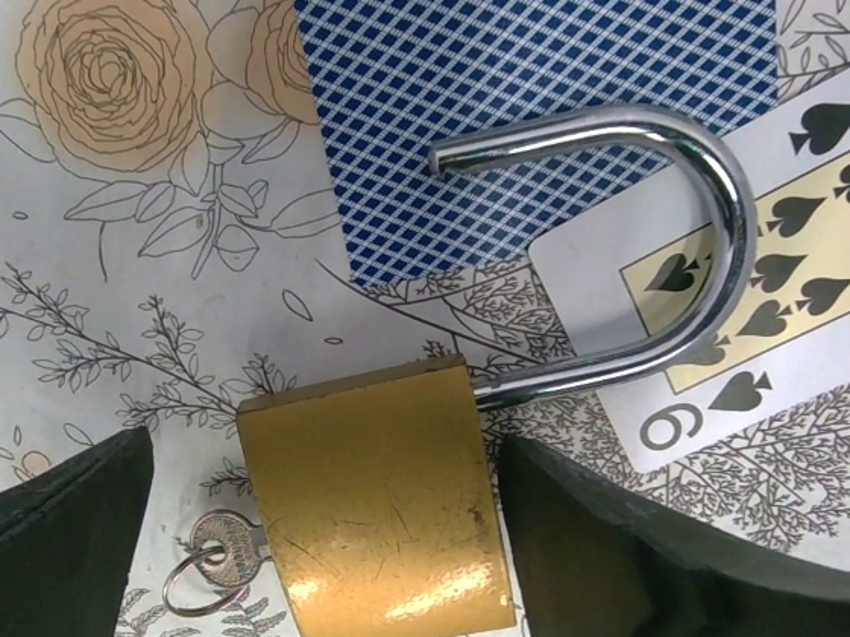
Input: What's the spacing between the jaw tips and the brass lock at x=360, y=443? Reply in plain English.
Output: 1.6 cm in a straight line.
